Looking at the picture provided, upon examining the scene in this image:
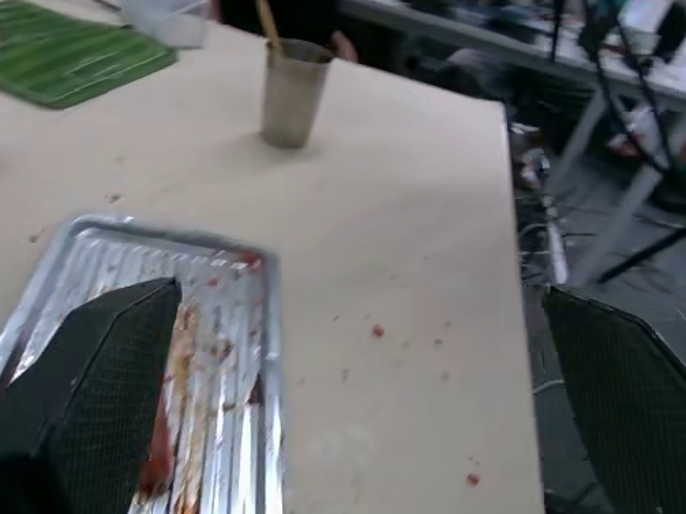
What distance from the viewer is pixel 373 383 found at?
0.30m

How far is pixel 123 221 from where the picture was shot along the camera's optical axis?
13.25 inches

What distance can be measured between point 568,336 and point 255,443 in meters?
0.19

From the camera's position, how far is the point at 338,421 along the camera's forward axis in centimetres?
27.0

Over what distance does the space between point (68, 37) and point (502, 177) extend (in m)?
0.49

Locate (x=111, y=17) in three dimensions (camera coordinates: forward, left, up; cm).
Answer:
(69.3, 30.6, 31.7)

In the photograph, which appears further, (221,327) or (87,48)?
(87,48)

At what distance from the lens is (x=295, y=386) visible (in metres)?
0.28

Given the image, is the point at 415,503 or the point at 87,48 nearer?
the point at 415,503

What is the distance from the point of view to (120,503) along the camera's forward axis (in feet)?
0.23

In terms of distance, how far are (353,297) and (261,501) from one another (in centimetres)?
15.3

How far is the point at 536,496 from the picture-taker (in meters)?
0.26

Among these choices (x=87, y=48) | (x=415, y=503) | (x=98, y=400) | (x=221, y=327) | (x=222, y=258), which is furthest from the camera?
(x=87, y=48)

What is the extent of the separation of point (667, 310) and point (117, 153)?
1.408 feet

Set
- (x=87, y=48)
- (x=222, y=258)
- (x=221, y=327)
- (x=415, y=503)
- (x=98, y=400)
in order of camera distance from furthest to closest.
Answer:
(x=87, y=48), (x=222, y=258), (x=221, y=327), (x=415, y=503), (x=98, y=400)

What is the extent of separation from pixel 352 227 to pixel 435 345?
0.13m

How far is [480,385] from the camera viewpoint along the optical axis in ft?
1.04

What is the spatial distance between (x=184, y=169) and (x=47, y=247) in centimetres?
14.0

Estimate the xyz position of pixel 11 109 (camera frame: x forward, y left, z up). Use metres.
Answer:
(0.442, 0.282, 0.125)

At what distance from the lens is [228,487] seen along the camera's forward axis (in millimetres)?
227

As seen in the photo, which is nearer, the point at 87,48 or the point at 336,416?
the point at 336,416

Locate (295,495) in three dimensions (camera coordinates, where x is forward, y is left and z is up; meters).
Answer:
(0.234, 0.022, -0.106)

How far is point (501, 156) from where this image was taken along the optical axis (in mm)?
624
